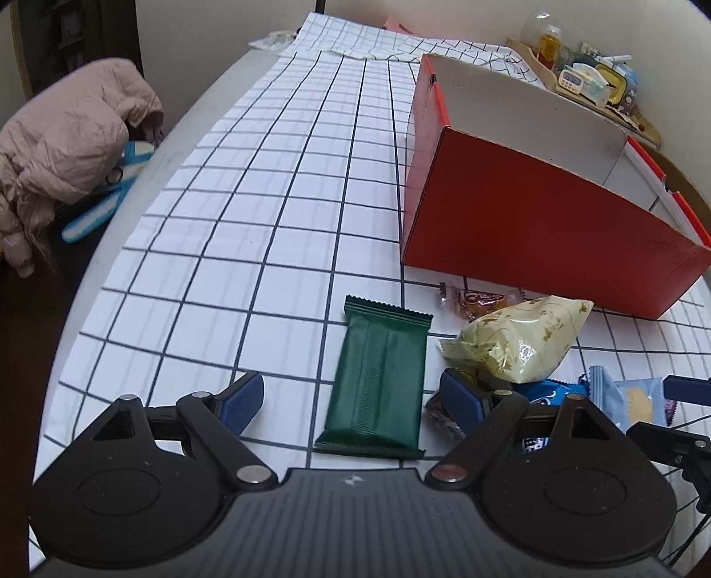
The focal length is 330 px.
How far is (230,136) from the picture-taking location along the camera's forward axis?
1.072 feet

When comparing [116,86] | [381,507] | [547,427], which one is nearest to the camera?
[381,507]

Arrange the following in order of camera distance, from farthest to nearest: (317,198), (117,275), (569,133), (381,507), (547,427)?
(569,133)
(317,198)
(117,275)
(547,427)
(381,507)

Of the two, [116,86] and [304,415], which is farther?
[116,86]

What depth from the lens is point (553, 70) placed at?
0.711 metres

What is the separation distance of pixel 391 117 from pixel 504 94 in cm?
15.6

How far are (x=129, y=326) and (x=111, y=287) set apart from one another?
4.2 centimetres

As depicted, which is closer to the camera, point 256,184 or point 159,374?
point 159,374

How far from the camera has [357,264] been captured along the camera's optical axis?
0.232 meters

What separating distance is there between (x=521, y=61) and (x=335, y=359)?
3.334 feet

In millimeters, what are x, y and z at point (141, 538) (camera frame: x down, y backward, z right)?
(41, -36, -36)

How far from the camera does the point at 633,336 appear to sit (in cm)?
22.2

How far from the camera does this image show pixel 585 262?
0.196 metres

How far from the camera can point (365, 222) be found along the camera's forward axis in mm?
260

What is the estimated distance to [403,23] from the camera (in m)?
0.801

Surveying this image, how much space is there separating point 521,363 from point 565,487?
0.092m

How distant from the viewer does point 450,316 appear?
215 mm

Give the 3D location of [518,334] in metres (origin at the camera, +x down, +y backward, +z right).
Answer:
(0.017, -0.139, 0.076)

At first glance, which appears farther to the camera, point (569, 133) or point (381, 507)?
point (569, 133)

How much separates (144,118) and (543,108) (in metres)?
1.001

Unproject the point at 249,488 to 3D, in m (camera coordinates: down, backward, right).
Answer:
(0.039, -0.057, -0.021)

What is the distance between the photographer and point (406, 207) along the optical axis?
25.6cm

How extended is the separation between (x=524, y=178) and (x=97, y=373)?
278 mm
